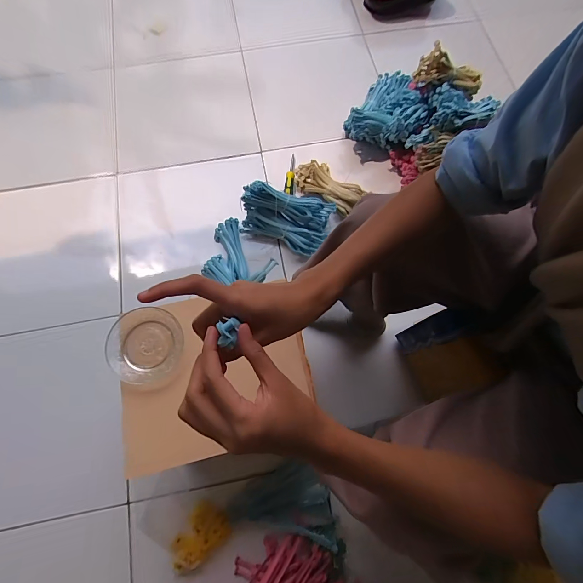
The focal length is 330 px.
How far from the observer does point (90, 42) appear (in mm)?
1278

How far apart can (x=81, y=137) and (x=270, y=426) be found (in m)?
1.074

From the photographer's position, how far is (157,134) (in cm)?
180.8

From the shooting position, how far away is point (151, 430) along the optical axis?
47.8 centimetres

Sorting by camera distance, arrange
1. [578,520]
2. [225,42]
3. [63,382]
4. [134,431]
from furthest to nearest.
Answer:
1. [225,42]
2. [63,382]
3. [134,431]
4. [578,520]

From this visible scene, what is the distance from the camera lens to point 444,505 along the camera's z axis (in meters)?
0.266

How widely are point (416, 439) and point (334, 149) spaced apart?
2.587 ft

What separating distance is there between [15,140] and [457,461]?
120.8 centimetres

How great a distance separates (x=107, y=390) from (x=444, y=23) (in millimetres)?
1466

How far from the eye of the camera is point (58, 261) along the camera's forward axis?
2.704 feet

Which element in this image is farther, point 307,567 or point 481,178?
point 307,567

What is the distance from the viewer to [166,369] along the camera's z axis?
49.4 cm

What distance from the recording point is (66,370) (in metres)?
0.770

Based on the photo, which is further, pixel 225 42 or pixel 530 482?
pixel 225 42

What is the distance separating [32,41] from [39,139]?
642 mm

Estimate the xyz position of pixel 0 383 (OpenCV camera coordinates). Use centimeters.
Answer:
(-66.1, 20.9, 74.7)

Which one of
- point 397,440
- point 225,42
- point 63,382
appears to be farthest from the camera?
point 225,42

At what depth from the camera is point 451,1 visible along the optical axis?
1024 mm

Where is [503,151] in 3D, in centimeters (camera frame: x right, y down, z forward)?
(17.1, -11.3, 26.7)

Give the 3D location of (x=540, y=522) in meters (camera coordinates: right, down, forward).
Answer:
(0.184, 0.171, 0.244)

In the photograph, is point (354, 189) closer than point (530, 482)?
No

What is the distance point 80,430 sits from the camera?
0.736 metres

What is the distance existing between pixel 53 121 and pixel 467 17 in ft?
4.299
